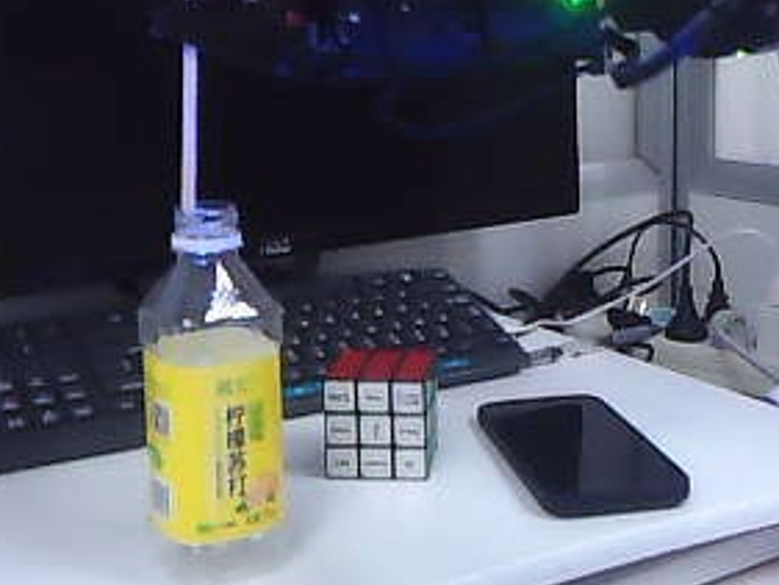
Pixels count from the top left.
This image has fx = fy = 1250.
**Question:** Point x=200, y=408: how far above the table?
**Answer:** It's 8.6 cm up.

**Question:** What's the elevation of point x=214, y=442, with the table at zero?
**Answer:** Its height is 7.0 cm.

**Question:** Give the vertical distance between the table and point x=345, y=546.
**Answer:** It's 0.0 cm up.

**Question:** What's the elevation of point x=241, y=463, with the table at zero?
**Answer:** Its height is 5.8 cm.

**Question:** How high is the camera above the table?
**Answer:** The camera is at 27.2 cm.

